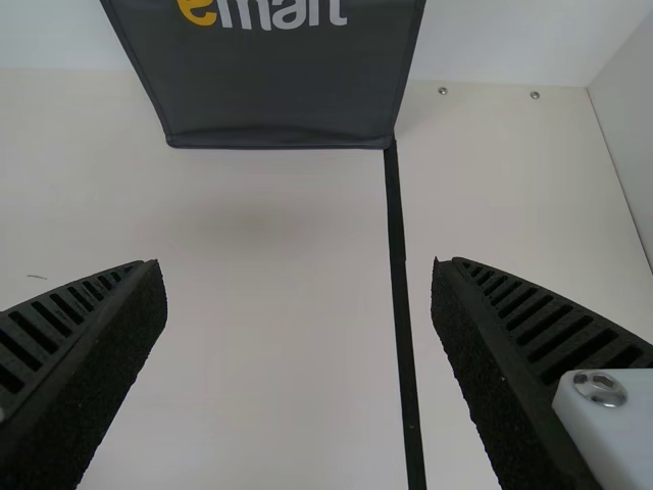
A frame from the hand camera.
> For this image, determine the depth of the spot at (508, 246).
48.5 cm
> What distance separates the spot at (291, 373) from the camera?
41.1 cm
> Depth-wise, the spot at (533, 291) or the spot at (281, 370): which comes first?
The spot at (533, 291)
